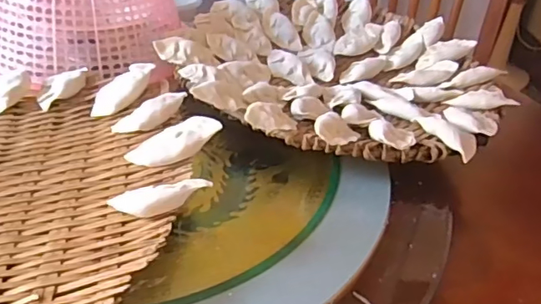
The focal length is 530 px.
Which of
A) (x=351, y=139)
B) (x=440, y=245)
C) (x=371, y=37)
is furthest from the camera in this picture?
(x=371, y=37)

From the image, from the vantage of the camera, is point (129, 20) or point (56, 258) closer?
point (56, 258)

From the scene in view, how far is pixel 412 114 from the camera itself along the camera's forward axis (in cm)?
57.4

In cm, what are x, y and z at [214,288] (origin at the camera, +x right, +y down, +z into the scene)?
(-4.0, 9.8, 38.0)

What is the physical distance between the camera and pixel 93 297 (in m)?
0.331

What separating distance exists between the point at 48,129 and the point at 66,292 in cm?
22.1

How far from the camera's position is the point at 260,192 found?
19.01 inches

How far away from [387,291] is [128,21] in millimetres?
419

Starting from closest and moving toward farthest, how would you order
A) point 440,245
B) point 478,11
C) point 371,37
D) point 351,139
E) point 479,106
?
point 440,245
point 351,139
point 479,106
point 371,37
point 478,11

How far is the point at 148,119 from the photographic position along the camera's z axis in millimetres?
489

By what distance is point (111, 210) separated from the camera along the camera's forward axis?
1.331 feet

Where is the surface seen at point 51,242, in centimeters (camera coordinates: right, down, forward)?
(-15.7, 6.5, 38.1)

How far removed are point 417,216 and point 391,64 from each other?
0.293 meters

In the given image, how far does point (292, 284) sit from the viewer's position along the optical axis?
391 millimetres

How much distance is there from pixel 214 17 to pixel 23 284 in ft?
1.529

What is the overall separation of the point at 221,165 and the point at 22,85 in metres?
0.228

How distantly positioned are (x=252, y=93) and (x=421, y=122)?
180 mm

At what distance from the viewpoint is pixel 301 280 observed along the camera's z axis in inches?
15.61

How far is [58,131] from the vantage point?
50.7 centimetres

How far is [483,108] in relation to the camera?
579 millimetres

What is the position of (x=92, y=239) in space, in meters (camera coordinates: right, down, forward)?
(-0.128, 0.063, 0.382)

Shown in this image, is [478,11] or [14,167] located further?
[478,11]

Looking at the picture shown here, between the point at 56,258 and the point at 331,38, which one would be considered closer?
the point at 56,258
